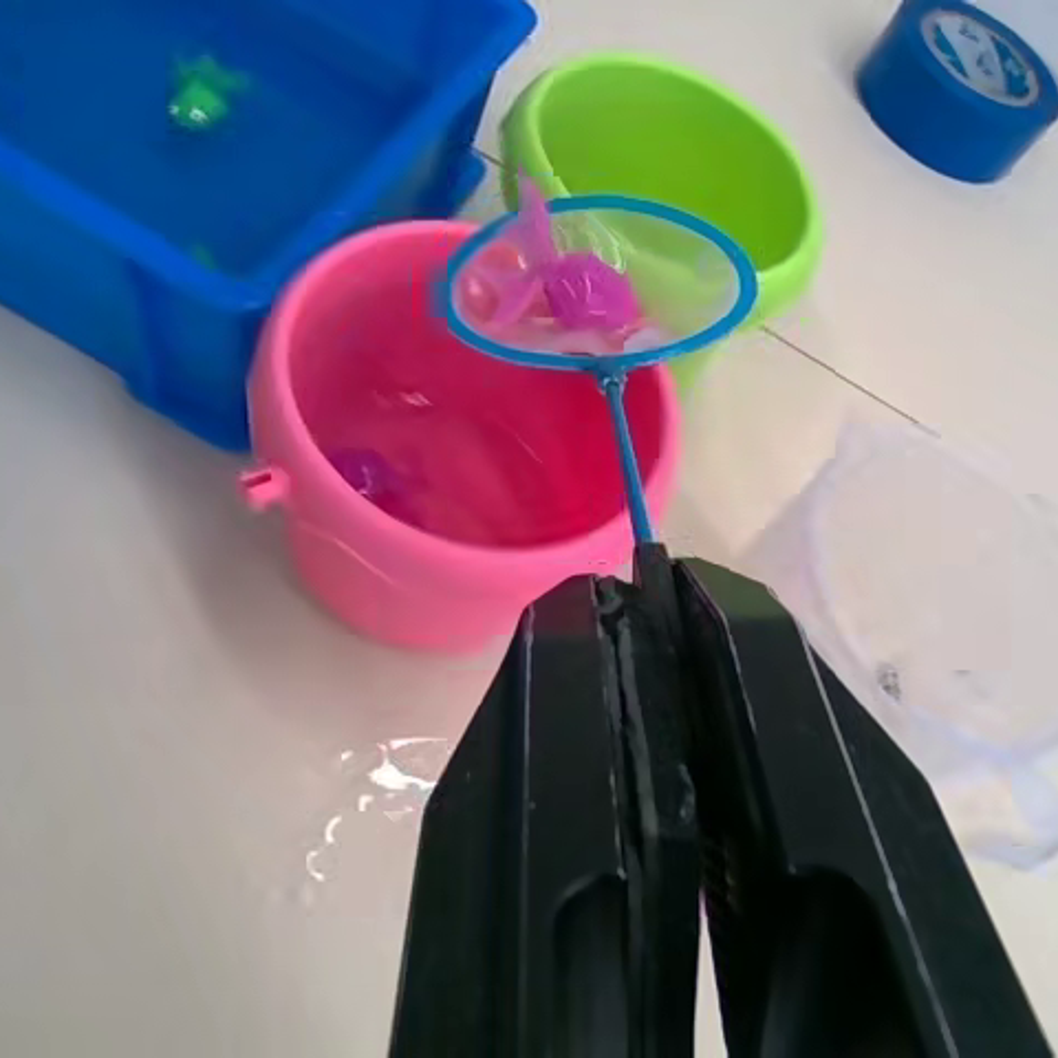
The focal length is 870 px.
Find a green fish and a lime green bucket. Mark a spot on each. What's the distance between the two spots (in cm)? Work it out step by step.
Green fish: at (208, 87), depth ≈ 33.2 cm
Lime green bucket: at (640, 126), depth ≈ 33.3 cm
Gap in the image plane ≈ 16.9 cm
Depth gap = 33.3 - 33.2 = 0.1 cm
Total distance = √(gap in the image plane² + depth gap²) = √(16.9² + 0.1²) = 16.9 cm
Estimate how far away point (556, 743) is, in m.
0.062
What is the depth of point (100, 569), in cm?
25.1
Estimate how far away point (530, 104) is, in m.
0.288
